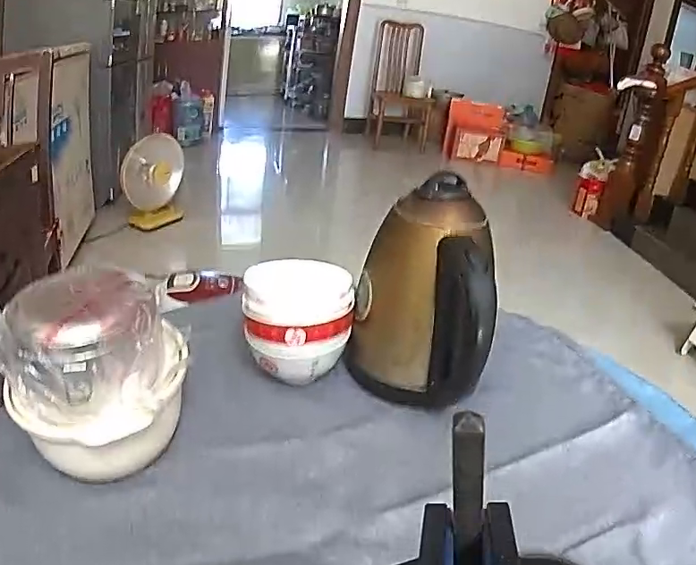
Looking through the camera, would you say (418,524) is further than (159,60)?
No

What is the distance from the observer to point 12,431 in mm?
485

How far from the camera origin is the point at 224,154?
3.712 m

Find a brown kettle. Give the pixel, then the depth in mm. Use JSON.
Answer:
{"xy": [425, 300], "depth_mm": 517}

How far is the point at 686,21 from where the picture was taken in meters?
4.369

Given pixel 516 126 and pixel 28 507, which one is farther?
pixel 516 126

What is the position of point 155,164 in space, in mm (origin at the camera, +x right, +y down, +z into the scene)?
(-903, -562, 2408)

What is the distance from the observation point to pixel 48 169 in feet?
4.325

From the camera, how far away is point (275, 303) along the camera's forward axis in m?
0.531

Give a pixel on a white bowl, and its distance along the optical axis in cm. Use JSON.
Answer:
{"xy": [90, 373], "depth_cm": 39.0}

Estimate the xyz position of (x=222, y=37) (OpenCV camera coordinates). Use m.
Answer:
(-1.072, -1.977, 4.046)

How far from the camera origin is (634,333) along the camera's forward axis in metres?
1.962

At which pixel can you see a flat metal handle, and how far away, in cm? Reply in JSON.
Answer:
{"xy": [470, 470], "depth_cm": 10.4}

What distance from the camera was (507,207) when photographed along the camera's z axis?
10.396 ft

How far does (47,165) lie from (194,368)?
3.468ft

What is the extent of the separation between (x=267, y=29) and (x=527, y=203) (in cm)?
273.3

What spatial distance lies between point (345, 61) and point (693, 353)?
353.5 centimetres

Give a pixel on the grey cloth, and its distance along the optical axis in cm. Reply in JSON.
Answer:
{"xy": [244, 527], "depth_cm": 41.4}

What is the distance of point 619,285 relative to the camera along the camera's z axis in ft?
7.725

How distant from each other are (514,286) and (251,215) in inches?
51.84

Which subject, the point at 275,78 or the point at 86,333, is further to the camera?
the point at 275,78
